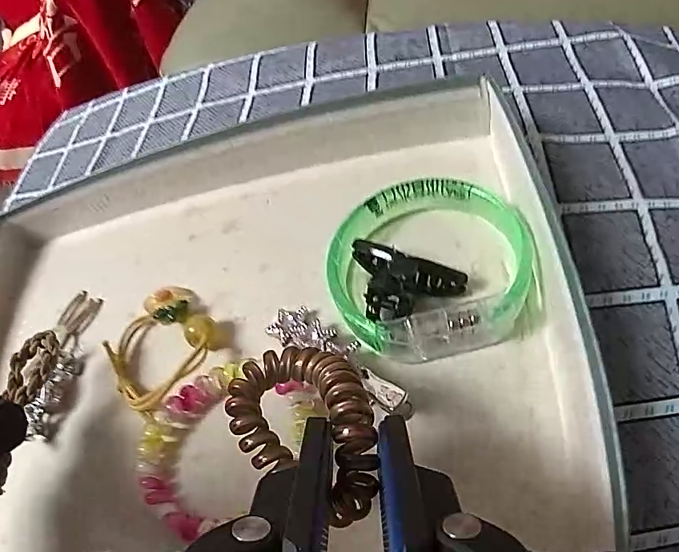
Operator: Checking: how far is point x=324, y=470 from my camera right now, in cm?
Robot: ~9.7 cm
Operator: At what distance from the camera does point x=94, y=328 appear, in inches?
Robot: ~8.5 in
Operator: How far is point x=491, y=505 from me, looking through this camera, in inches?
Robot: ~5.2 in
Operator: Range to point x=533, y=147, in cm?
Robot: ~20.7 cm
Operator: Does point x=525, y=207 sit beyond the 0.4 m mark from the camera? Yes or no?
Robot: no
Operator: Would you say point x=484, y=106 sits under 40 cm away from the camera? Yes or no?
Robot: yes
